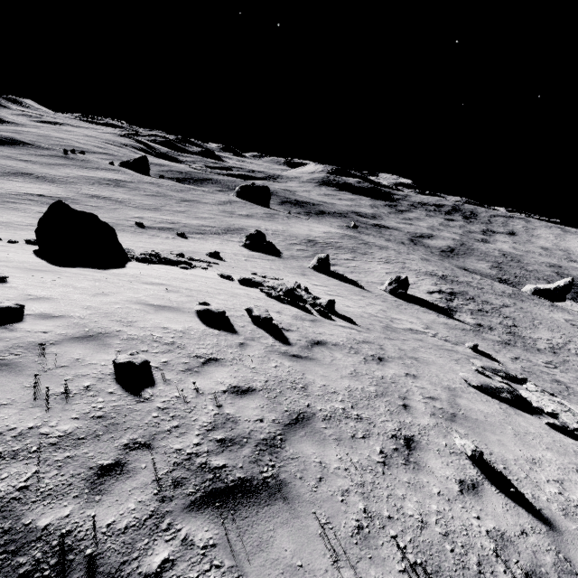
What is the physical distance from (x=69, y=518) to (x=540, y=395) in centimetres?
1386

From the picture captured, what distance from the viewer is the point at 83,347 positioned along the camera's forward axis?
5.02 metres

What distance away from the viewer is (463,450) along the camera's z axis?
17.4ft

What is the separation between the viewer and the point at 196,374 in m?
5.28

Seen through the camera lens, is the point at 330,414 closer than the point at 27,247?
Yes

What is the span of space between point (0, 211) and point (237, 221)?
33.7 meters

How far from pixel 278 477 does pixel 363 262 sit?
1635 inches

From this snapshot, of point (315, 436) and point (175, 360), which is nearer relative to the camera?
point (315, 436)

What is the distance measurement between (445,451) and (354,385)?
7.03 ft

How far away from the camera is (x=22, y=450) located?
9.84 feet

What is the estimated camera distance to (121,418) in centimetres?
378

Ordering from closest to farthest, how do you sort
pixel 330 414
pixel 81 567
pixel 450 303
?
1. pixel 81 567
2. pixel 330 414
3. pixel 450 303

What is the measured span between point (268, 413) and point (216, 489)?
1.66 metres

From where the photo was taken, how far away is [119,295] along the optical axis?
799cm

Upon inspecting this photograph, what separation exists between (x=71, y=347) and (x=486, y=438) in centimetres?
855

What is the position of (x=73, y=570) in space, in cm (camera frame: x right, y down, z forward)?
(-173, 225, 232)

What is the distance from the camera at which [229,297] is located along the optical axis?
1112 cm

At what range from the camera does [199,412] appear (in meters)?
4.36

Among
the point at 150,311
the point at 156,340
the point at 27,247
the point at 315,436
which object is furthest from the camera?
the point at 27,247

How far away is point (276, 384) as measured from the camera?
229 inches

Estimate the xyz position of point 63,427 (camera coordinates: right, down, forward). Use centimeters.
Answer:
(-265, 163, 339)

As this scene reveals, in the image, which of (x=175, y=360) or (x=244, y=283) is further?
(x=244, y=283)

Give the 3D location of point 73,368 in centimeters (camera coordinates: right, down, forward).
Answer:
(-330, 121, 443)
